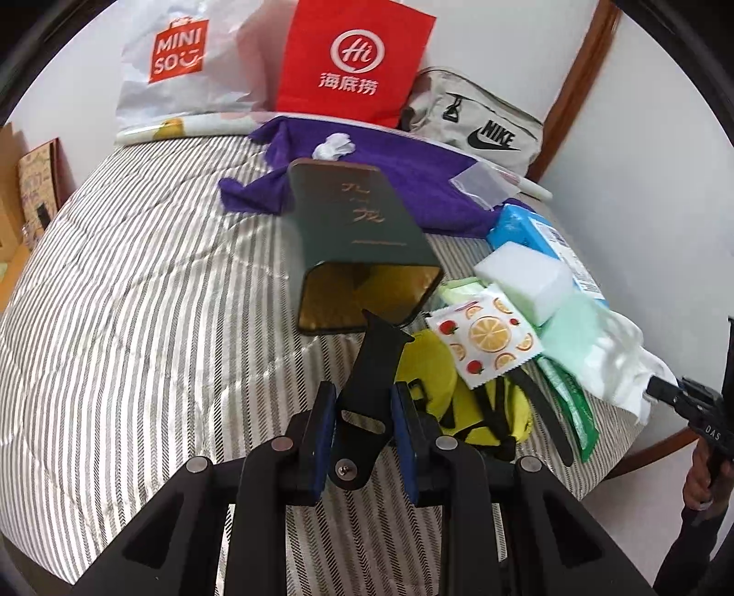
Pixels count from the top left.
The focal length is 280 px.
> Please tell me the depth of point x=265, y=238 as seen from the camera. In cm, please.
21.5 cm.
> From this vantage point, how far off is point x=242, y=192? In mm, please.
203 mm.
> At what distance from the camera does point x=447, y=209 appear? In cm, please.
26.2 cm.
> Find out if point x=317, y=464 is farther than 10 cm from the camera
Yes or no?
No.
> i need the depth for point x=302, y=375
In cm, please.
15.8 cm.
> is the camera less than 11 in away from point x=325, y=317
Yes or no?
Yes.
